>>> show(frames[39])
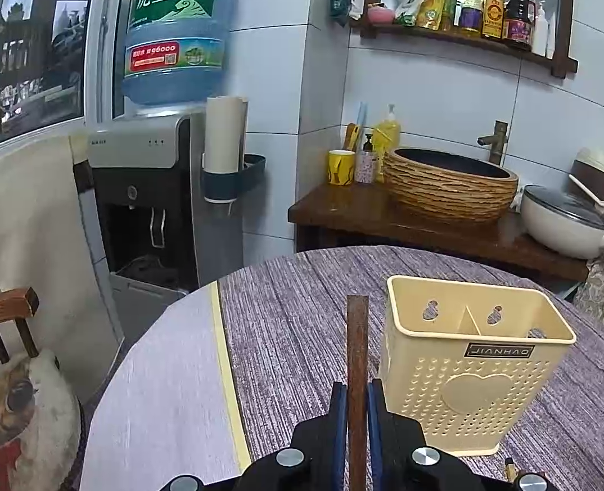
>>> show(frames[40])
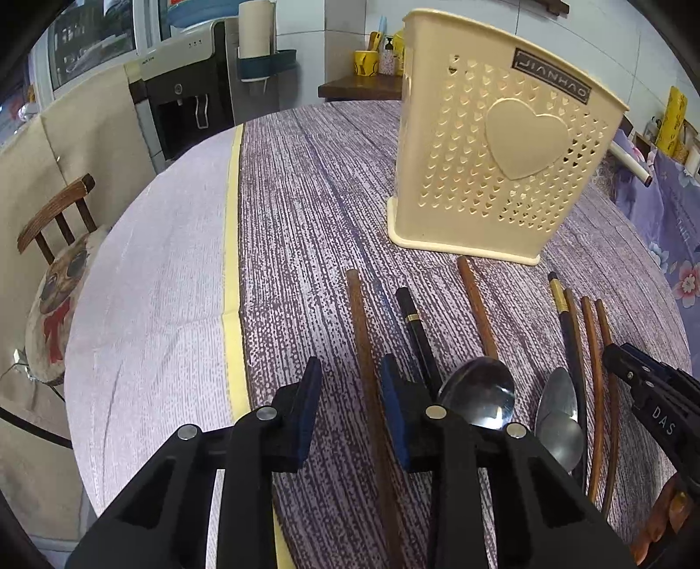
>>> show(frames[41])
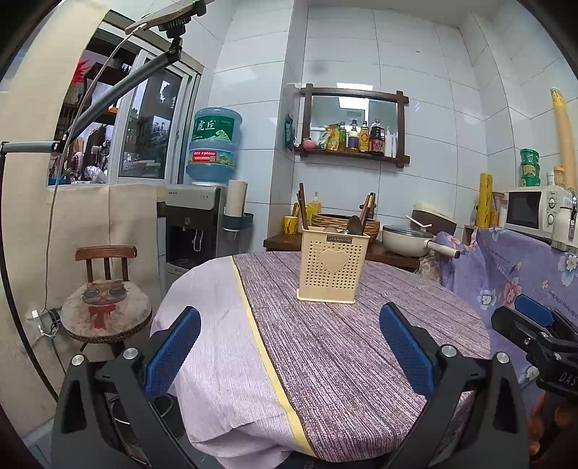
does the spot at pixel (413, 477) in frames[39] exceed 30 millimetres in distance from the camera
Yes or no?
yes
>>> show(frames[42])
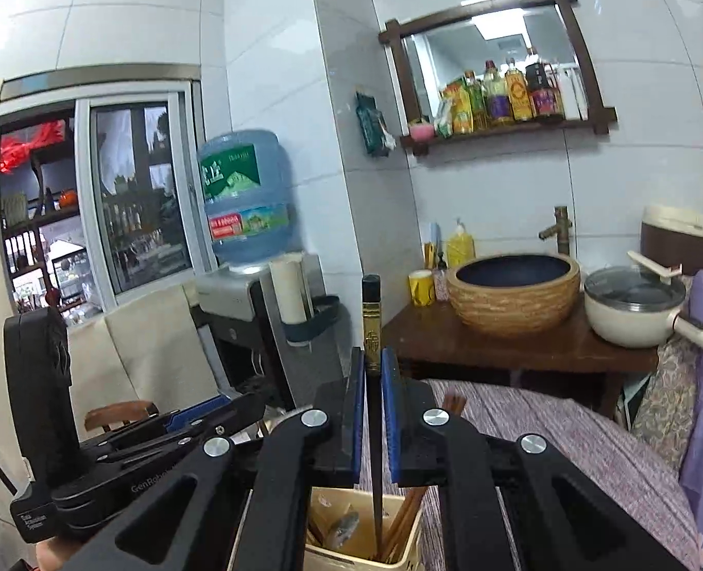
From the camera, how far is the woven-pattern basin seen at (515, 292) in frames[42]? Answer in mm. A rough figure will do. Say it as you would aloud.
six hundred thirty-seven millimetres
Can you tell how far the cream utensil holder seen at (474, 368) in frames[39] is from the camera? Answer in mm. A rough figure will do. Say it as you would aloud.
two hundred one millimetres
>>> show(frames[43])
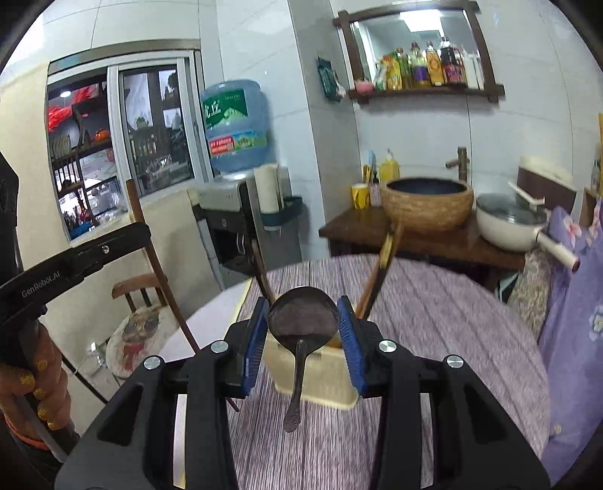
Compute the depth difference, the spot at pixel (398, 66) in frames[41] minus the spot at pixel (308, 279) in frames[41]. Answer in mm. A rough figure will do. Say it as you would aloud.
six hundred fifty-nine millimetres
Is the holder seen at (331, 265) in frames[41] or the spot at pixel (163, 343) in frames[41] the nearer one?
the spot at pixel (163, 343) in frames[41]
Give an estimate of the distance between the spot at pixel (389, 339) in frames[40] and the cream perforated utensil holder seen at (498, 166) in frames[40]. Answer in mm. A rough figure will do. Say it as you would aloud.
one hundred eighteen millimetres
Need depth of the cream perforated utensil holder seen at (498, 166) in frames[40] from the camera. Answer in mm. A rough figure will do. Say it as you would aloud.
one hundred twenty-four millimetres
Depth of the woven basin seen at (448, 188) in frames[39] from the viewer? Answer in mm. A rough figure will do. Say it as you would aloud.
seven hundred forty-three millimetres
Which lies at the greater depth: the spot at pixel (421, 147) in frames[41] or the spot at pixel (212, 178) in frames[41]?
the spot at pixel (421, 147) in frames[41]
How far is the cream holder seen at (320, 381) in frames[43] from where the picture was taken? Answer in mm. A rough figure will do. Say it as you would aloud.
two hundred fifty-three millimetres
